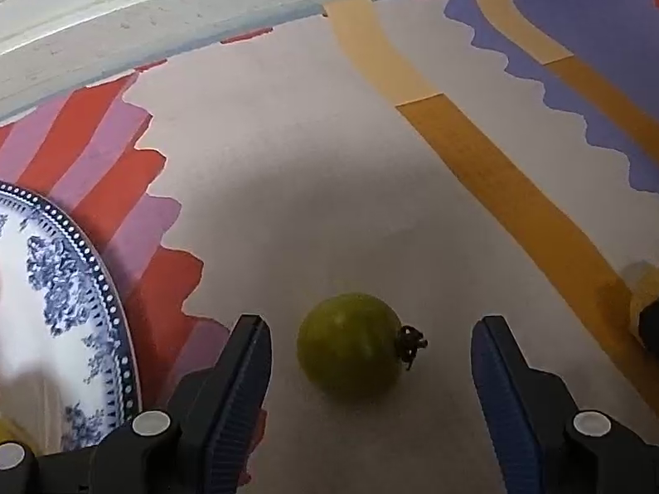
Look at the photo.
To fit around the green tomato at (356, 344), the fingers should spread 1 in.
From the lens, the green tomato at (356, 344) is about 5 in away.
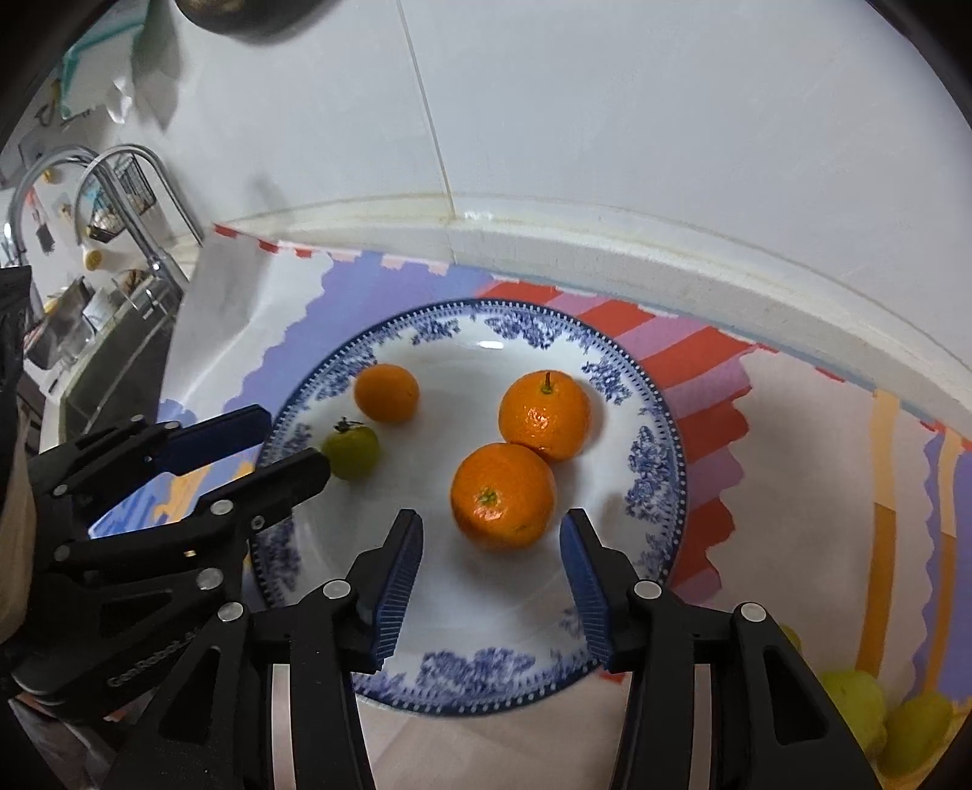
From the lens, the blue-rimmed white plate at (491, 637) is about 5 in away.
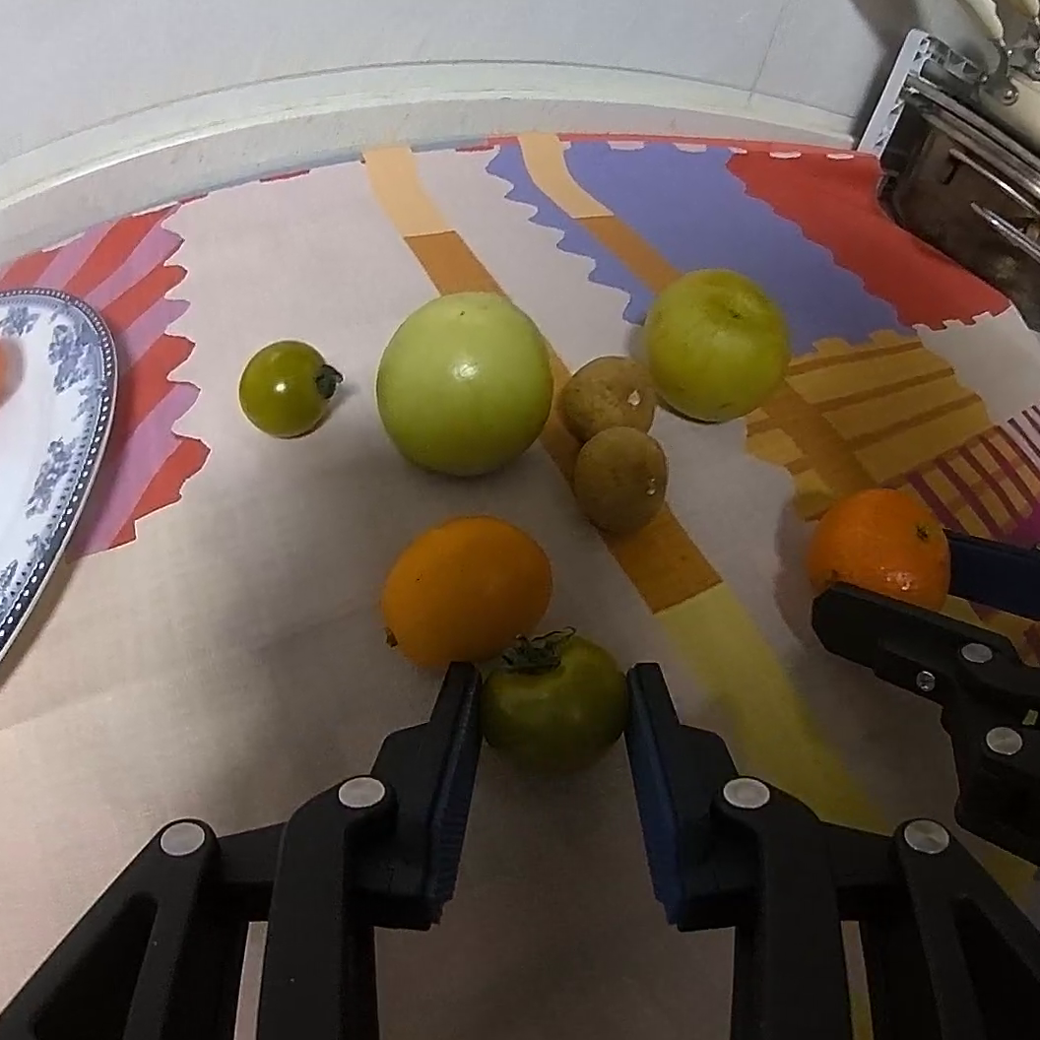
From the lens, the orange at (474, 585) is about 5 in away.
